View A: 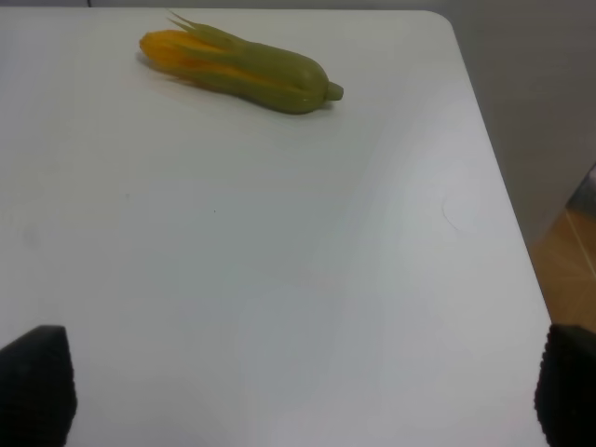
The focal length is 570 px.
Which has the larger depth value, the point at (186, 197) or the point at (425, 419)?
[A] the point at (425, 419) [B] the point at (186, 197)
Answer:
[B]
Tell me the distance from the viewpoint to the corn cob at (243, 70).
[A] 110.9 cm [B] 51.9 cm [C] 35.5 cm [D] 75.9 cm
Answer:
[B]
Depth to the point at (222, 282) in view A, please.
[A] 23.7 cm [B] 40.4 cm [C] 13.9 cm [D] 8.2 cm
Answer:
[B]
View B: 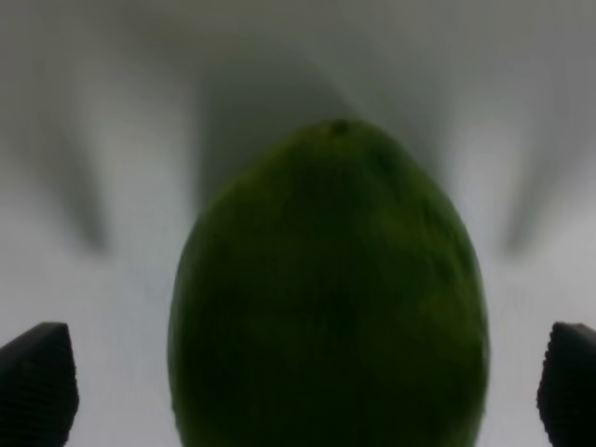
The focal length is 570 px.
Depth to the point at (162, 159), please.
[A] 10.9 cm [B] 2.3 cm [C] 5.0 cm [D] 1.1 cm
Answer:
[A]
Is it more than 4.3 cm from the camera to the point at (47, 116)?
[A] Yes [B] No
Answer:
[A]
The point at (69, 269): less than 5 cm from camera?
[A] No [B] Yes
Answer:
[A]
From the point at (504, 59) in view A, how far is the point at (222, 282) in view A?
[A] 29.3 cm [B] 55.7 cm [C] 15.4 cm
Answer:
[B]
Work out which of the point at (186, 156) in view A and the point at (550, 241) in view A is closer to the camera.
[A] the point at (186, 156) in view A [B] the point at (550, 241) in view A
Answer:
[A]
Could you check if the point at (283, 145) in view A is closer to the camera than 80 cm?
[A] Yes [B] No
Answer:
[A]
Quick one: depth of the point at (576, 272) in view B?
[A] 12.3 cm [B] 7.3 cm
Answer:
[A]
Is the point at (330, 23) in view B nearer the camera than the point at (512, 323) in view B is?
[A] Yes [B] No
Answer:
[A]
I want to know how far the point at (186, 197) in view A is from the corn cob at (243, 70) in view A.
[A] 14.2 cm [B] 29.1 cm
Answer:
[A]
